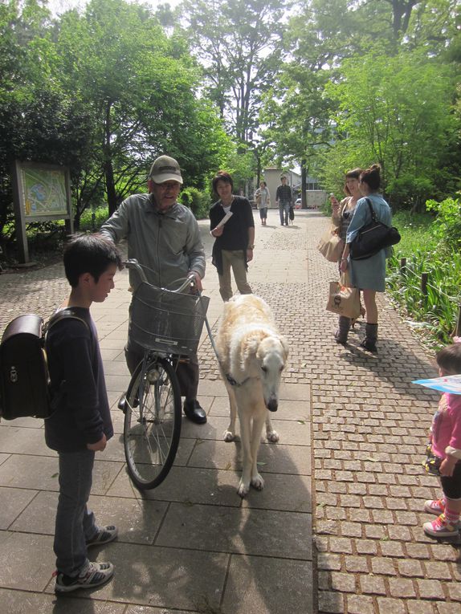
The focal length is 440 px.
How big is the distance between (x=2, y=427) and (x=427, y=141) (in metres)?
14.8

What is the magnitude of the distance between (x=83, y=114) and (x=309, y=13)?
27.0 metres

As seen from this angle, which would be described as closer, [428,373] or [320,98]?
[428,373]

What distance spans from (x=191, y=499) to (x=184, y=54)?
62.4 ft

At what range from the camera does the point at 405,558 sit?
2.55 m

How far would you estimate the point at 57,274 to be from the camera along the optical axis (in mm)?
10812

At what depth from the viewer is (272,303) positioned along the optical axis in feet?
26.8

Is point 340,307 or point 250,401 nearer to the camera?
point 250,401

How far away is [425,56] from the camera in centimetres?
1606

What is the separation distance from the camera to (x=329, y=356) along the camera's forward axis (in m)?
5.60

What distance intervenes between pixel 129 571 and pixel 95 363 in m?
1.22

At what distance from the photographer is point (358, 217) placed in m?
5.35

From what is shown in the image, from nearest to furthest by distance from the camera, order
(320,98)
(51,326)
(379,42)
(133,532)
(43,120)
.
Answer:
1. (51,326)
2. (133,532)
3. (43,120)
4. (379,42)
5. (320,98)

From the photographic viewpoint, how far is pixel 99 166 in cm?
1525

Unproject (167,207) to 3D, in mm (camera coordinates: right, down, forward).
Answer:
(-532, -841, 3711)

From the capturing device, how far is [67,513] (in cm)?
225

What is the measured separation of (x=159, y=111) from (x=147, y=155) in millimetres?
1565

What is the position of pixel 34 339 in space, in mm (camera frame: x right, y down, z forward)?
(-852, 139, 1906)

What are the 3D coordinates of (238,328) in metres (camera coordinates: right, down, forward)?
(0.06, 0.17, 3.44)

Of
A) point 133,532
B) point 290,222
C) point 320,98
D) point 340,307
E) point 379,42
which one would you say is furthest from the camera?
point 320,98

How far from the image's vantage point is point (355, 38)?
94.6ft

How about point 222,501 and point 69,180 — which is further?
point 69,180

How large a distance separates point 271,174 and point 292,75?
13.4 metres
